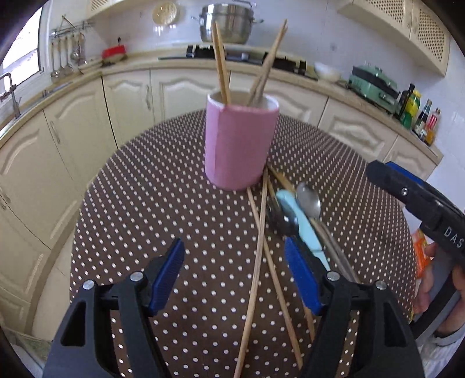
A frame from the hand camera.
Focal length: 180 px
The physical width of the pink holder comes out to eight centimetres.
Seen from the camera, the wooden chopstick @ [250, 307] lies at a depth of thirteen centimetres.
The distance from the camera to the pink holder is seventeen centimetres.
